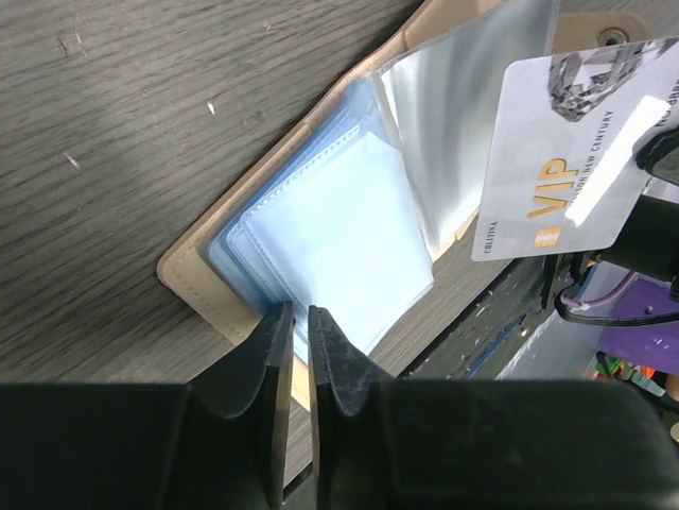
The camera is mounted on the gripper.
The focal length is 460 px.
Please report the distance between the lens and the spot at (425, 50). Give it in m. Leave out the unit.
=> 0.151
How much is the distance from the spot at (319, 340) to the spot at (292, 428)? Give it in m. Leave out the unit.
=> 0.100
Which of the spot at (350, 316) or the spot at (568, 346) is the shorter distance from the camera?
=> spot at (350, 316)
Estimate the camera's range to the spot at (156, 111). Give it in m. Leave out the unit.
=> 0.100
